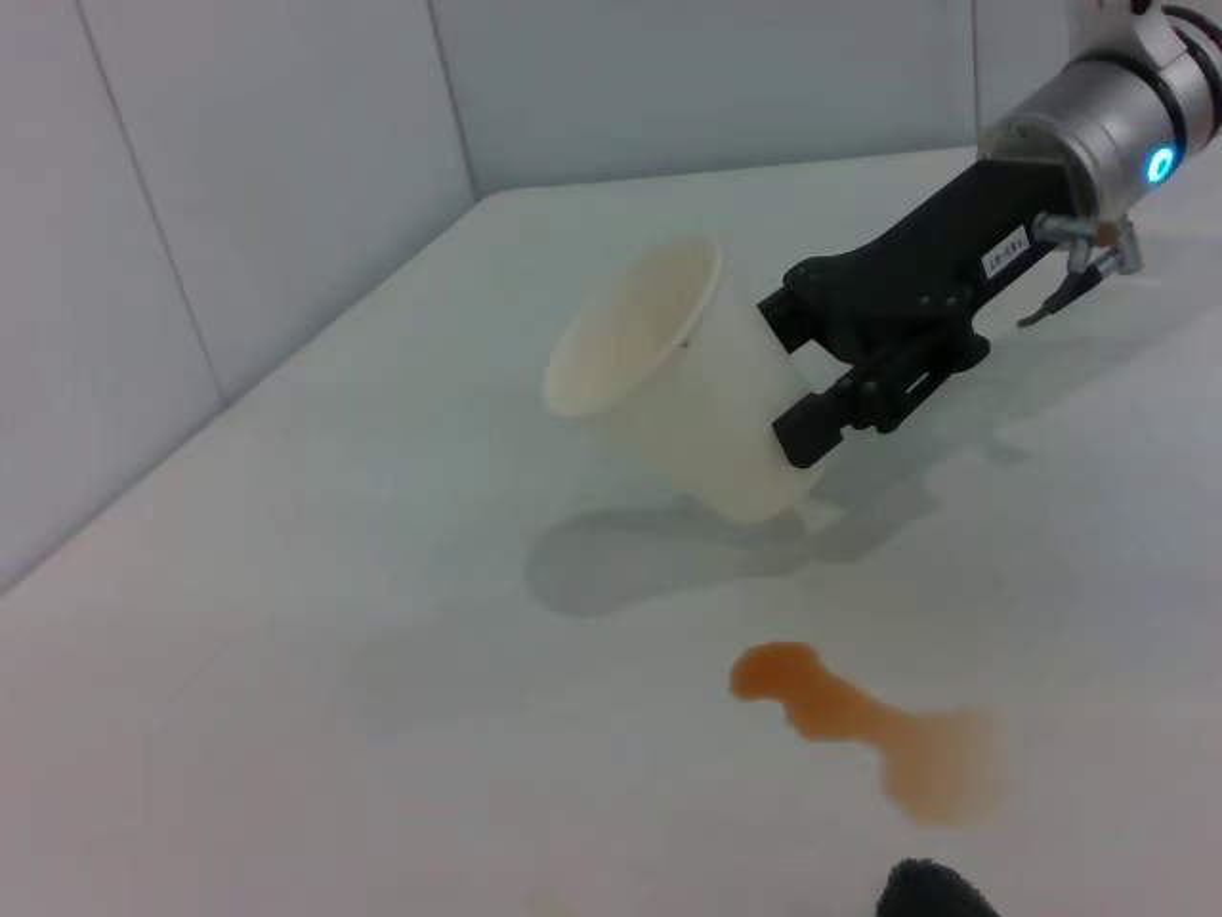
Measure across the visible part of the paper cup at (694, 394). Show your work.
Real size ≈ 6.3 cm
Opposite edges: (619, 443), (777, 342)
Size in pixels = sqrt((777 - 619)^2 + (443 - 342)^2) = 188 px
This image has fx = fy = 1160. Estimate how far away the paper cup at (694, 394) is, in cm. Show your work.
Depth = focal length * real size / size in pixels = 1160 * 6.3 / 188 = 38.9 cm
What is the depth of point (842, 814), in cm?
31.1
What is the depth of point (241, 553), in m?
0.481
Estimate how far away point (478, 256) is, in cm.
79.3
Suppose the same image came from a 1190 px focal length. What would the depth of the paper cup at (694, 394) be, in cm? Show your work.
Depth = focal length * real size / size in pixels = 1190 * 6.3 / 188 = 39.9 cm
